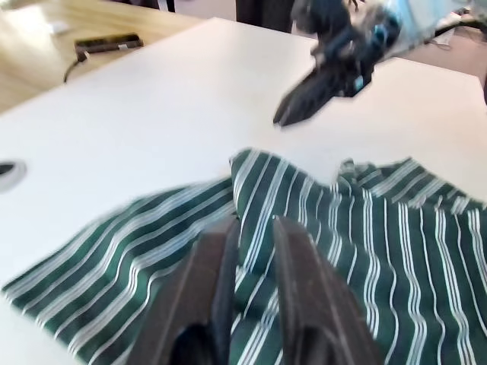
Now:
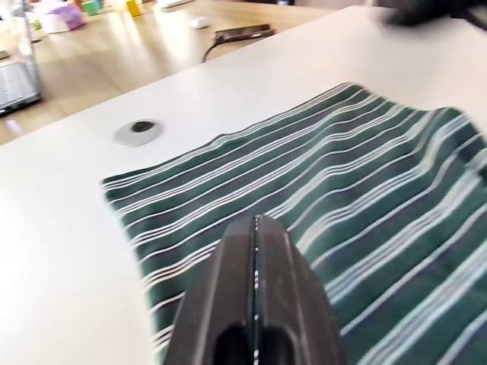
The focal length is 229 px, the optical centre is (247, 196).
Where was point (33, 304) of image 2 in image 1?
out of view
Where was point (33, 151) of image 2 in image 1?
out of view
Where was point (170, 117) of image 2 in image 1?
[33, 154]
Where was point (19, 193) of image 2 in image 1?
out of view
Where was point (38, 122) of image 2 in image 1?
out of view
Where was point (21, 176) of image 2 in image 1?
out of view
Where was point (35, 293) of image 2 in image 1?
out of view
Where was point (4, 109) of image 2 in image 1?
out of view
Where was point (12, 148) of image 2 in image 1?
out of view
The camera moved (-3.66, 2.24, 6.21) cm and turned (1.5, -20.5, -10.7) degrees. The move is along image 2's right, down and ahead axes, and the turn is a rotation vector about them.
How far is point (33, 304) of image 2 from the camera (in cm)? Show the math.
Same point in image 1: out of view, so can't triangulate
Estimated depth ≈ 16.5 cm
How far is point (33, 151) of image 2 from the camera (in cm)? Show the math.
Same point in image 1: out of view, so can't triangulate
Estimated depth ≈ 30.3 cm
